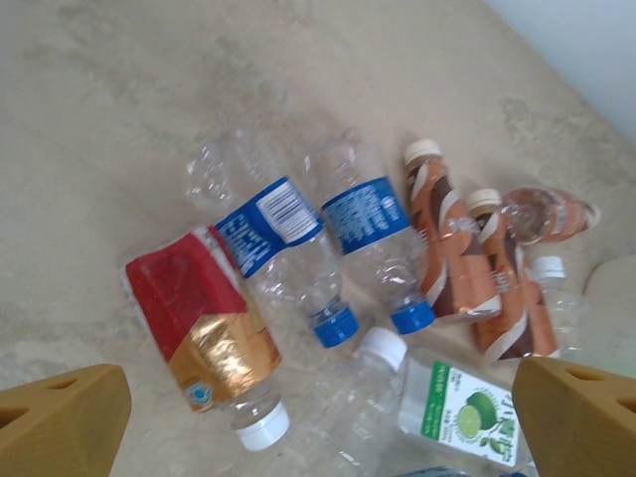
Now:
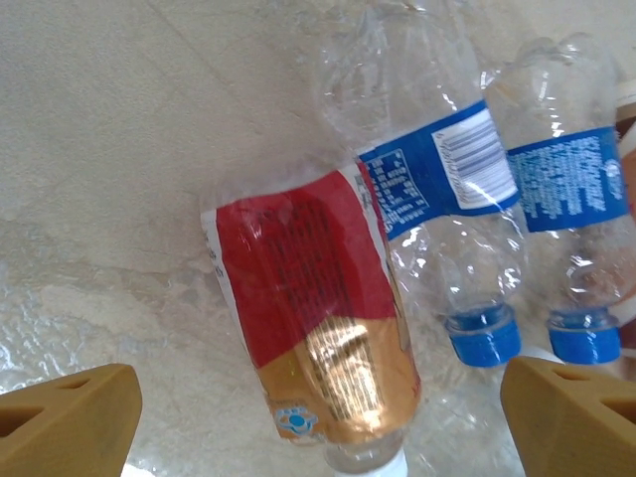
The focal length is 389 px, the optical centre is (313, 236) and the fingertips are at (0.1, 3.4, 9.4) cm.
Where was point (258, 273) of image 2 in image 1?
[153, 297]
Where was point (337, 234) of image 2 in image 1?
[196, 266]
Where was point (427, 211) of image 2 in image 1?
[271, 248]
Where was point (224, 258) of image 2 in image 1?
[133, 294]
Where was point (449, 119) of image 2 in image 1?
[264, 192]
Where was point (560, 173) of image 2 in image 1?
[357, 210]
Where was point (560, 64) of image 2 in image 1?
[344, 145]
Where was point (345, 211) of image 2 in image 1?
[198, 253]
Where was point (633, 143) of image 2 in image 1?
[421, 181]
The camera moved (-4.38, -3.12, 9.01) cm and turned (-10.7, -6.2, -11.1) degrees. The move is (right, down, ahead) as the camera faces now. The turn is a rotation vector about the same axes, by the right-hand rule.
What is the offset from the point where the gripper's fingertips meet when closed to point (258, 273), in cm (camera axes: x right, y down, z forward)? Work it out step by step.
Same point in image 1: (153, 297)
Lens distortion: small
Without the rotation = (153, 297) rotated by (10.7, 6.2, 11.1) degrees = (199, 197)
Disparity in y = 197 - 273 = -76 px
Pixels from centre = 197 - 236 = -39 px
Depth = (focal length * move down - pixels from centre * move ahead) / disparity = (389 * (-3.12) - (-39) * 9.01) / (-76) = (-1213.68 - (-351.39)) / (-76) = -862.29 / (-76) = 11.3 cm
Right of the camera = (x - centre x) * depth / focal length = (258 - 313) * 11.3 / 389 = -1.6 cm
Down from the camera = (y - centre y) * depth / focal length = (273 - 236) * 11.3 / 389 = 1.1 cm
From the fingertips = (right, down, depth) - fingertips = (-1.6, 1.1, 11.3) - (0.1, 3.4, 9.4) = (-1.7, -2.3, 1.9) cm
Would the fingertips close on that exact spot? no
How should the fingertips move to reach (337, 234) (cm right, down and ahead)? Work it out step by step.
Same point in image 1: (196, 266)
Lens distortion: small
Without the rotation = (196, 266) rotated by (10.7, 6.2, 11.1) degrees = (243, 175)
Disparity in x = 243 - 337 = -94 px
Pixels from centre = 243 - 313 = -70 px
Depth = (focal length * move right - pixels from centre * move ahead) / disparity = (389 * (-4.38) - (-70) * 9.01) / (-94) = (-1703.82 - (-630.7)) / (-94) = -1073.12 / (-94) = 11.4 cm
Right of the camera = (x - centre x) * depth / focal length = (337 - 313) * 11.4 / 389 = 0.7 cm
Down from the camera = (y - centre y) * depth / focal length = (234 - 236) * 11.4 / 389 = -0.1 cm
From the fingertips = (right, down, depth) - fingertips = (0.7, -0.1, 11.4) - (0.1, 3.4, 9.4) = (0.6, -3.5, 2.0) cm
Would the fingertips close on that exact spot? no
